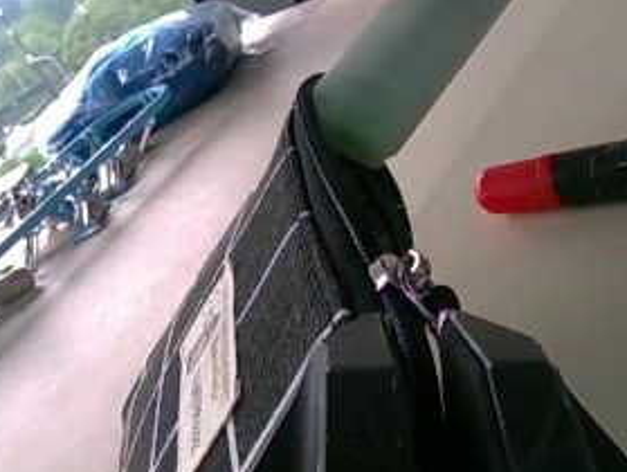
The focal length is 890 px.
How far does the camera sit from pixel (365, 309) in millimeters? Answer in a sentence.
The camera's distance to pixel (365, 309) comes out to 114 mm.
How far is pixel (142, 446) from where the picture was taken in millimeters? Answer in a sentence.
Looking through the camera, pixel (142, 446) is about 175 mm away.
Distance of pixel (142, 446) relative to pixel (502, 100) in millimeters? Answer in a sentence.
Going straight from pixel (502, 100) to pixel (142, 446) covers 239 mm.
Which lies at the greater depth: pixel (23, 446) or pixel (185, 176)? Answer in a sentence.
Checking pixel (23, 446) against pixel (185, 176), the farther from the camera turns out to be pixel (185, 176).
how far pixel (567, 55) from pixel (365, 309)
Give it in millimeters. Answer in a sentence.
Pixel (567, 55) and pixel (365, 309) are 287 mm apart.
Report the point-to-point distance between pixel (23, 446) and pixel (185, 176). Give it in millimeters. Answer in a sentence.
Measured point to point, pixel (23, 446) and pixel (185, 176) are 227 mm apart.
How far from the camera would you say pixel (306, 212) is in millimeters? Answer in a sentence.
Pixel (306, 212) is at a depth of 144 mm.
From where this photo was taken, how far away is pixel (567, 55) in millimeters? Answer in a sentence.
The distance from the camera to pixel (567, 55) is 371 mm.
